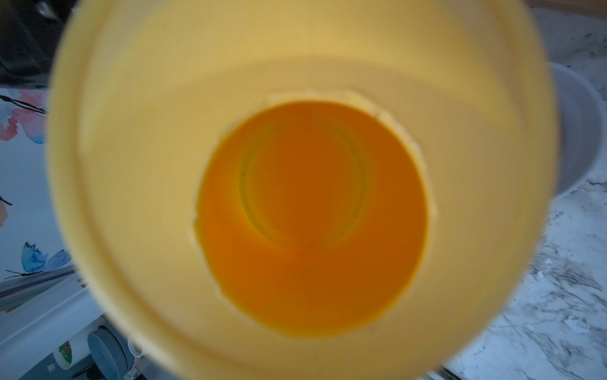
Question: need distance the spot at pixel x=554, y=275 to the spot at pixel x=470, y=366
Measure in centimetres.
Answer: 16.9

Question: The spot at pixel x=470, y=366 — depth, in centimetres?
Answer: 32.1

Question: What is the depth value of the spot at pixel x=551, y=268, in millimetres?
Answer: 283

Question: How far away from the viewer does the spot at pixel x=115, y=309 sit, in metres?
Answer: 0.062

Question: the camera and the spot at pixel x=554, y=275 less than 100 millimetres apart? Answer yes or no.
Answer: no

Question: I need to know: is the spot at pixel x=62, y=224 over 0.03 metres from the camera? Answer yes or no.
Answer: yes

